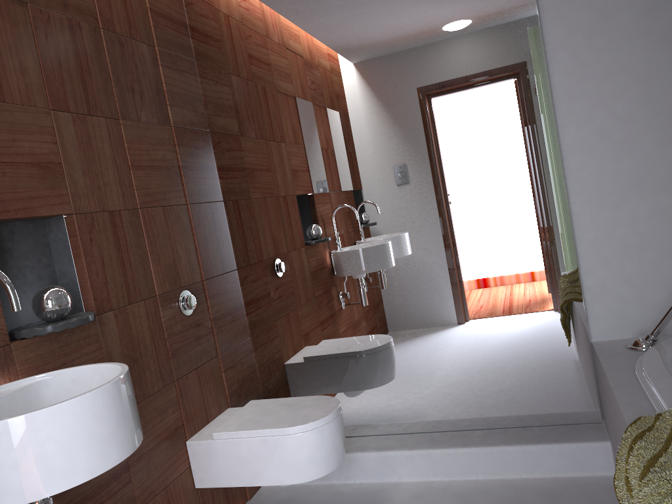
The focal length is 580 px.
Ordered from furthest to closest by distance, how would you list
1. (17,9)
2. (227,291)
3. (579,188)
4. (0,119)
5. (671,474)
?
1. (227,291)
2. (579,188)
3. (17,9)
4. (0,119)
5. (671,474)

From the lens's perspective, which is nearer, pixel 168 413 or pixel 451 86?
pixel 168 413

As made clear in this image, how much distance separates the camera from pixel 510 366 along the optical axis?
2.35 meters

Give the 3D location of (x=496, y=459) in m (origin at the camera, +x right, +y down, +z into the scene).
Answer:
(0.62, 0.80, 2.25)

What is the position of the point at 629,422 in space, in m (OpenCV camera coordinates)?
(0.77, 0.45, 1.52)

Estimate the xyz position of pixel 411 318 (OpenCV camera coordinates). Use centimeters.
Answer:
(32, 28, 245)

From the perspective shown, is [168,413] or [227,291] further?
[227,291]

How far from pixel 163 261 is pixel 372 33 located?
1.22 meters

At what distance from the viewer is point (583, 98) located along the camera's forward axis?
7.12 ft

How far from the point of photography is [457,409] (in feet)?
8.00

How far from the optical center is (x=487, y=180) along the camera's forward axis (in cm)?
229

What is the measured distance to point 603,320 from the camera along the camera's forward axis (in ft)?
7.36

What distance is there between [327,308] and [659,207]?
136 centimetres

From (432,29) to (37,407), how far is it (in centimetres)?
188

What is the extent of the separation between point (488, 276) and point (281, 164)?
1.00 metres

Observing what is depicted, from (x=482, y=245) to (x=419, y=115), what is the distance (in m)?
0.58

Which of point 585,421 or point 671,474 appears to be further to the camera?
point 585,421

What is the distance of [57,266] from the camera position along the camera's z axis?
182 cm

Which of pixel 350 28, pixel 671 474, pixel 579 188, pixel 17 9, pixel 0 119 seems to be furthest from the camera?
pixel 350 28

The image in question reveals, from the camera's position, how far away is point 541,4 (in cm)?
217

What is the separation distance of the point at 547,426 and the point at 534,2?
1.64 meters

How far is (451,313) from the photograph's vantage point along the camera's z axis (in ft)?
7.87

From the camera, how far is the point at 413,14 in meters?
2.29
